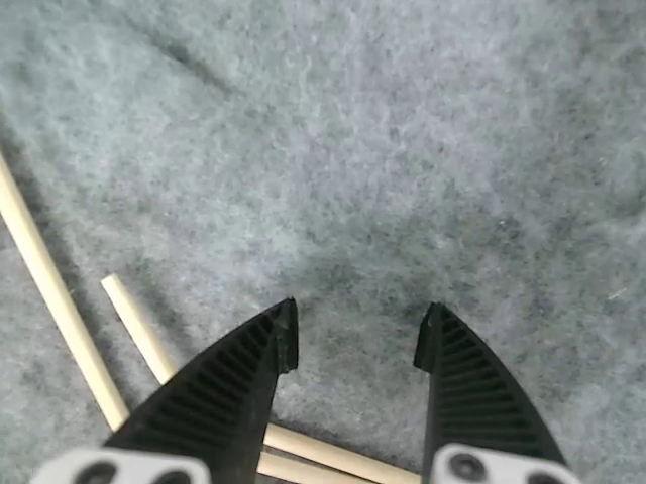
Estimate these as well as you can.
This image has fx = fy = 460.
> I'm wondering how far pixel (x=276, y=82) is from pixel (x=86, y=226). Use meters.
I get 0.063 meters.
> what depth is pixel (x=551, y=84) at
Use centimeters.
Looks like 11.5 centimeters.
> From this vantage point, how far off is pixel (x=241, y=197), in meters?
That's 0.120 meters.
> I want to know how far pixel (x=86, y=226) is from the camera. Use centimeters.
I'd say 12.2 centimeters.
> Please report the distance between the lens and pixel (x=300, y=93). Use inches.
Around 4.5 inches.
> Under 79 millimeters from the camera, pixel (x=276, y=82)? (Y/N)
N
